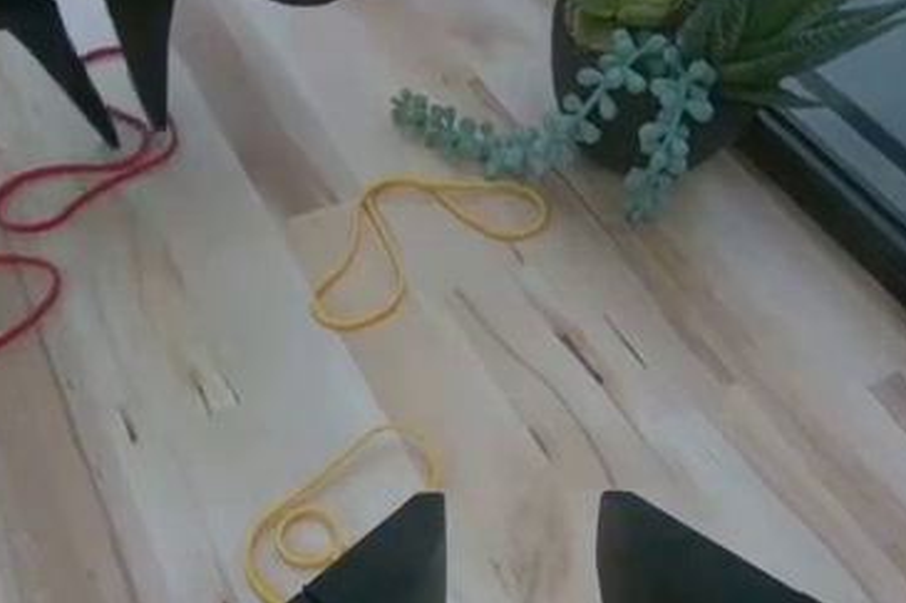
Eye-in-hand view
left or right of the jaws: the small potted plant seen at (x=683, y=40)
Right.

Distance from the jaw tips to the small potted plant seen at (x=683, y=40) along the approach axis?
Around 24.2 cm to go.

